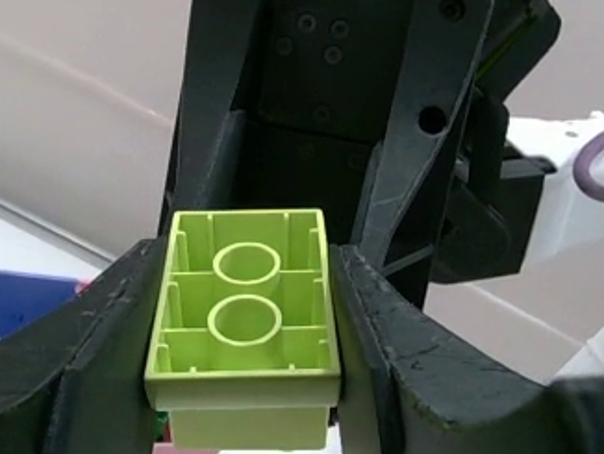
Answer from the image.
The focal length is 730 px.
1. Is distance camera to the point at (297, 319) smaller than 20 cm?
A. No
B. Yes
B
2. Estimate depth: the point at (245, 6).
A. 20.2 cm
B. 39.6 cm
A
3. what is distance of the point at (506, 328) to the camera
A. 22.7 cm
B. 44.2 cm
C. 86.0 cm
C
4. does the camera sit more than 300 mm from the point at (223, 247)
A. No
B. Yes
A
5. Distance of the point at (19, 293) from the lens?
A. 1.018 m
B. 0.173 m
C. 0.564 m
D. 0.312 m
C
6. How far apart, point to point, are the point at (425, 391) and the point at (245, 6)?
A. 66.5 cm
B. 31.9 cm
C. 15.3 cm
C
